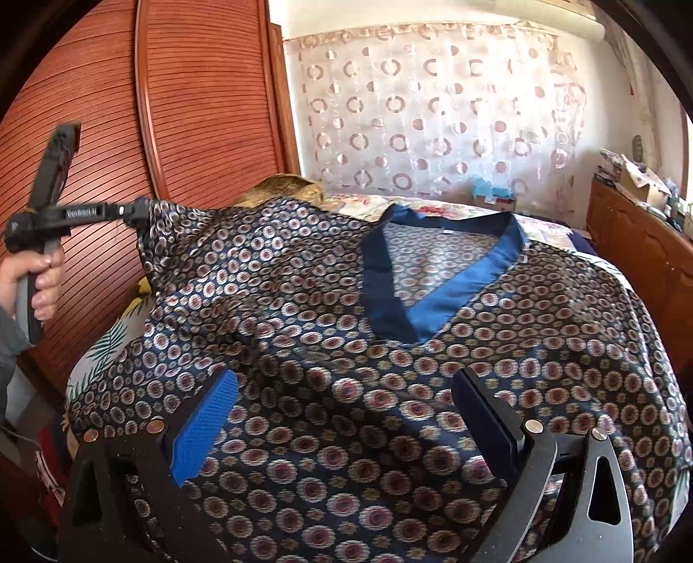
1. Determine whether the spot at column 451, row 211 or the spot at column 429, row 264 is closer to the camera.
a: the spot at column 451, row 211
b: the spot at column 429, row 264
b: the spot at column 429, row 264
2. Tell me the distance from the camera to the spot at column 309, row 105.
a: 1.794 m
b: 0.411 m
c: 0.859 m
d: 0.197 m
a: 1.794 m
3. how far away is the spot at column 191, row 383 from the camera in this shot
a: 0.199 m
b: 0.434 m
a: 0.199 m
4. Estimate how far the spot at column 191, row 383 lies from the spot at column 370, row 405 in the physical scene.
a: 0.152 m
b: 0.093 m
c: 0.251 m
a: 0.152 m
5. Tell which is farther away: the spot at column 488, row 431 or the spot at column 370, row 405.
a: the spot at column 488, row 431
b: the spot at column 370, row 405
b: the spot at column 370, row 405
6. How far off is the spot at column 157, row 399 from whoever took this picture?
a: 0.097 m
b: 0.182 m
b: 0.182 m
